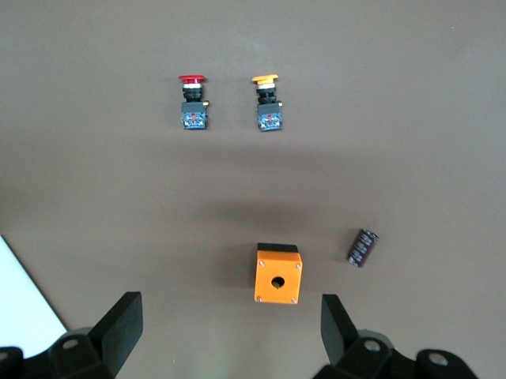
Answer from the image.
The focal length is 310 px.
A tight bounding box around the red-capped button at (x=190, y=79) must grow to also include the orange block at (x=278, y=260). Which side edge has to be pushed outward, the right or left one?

right

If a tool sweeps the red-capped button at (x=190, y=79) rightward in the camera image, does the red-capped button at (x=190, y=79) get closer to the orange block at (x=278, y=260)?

yes

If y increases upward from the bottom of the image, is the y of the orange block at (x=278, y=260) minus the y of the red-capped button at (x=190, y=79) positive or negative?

negative

